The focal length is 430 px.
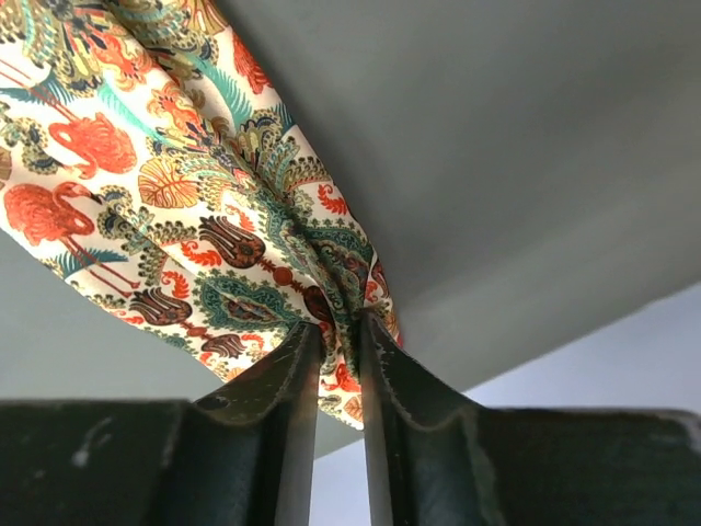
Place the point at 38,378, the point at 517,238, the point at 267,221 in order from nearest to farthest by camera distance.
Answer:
the point at 267,221
the point at 517,238
the point at 38,378

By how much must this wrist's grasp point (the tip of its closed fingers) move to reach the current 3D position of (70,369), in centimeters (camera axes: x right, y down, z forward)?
(-10.1, 1.9, 1.1)

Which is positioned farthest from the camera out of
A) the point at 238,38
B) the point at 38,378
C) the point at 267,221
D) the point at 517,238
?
the point at 38,378

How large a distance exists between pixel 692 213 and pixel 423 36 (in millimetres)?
106

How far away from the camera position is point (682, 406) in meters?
0.211

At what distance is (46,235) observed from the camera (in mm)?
108

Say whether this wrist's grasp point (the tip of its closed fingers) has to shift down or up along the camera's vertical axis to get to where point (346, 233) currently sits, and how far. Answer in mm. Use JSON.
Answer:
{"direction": "up", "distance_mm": 29}

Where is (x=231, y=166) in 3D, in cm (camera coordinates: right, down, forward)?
(-2.9, -2.4, 10.4)

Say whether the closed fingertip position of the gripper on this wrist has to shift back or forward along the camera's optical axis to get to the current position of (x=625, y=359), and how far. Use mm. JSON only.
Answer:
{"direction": "forward", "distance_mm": 38}

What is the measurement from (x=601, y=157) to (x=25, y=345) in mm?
196

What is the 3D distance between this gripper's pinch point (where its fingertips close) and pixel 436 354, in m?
0.047

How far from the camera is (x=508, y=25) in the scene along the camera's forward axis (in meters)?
0.095

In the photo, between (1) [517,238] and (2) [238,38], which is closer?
(2) [238,38]

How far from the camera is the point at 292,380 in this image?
89mm

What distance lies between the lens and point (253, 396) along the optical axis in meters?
0.081

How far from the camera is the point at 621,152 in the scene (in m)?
0.119

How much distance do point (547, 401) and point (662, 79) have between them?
0.149m

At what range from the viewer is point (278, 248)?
0.391ft

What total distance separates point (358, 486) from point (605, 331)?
0.167 meters

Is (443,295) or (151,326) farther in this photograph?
(443,295)

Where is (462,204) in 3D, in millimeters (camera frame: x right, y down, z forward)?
(33, -18, 125)

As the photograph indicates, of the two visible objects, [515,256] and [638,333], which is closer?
[515,256]

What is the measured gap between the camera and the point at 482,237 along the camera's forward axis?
134 millimetres

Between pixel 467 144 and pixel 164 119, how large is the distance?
0.245 ft

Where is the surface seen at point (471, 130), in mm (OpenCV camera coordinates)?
(31, -35, 111)

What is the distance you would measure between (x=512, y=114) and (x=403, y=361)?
0.068 m

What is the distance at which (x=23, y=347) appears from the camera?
0.491 feet
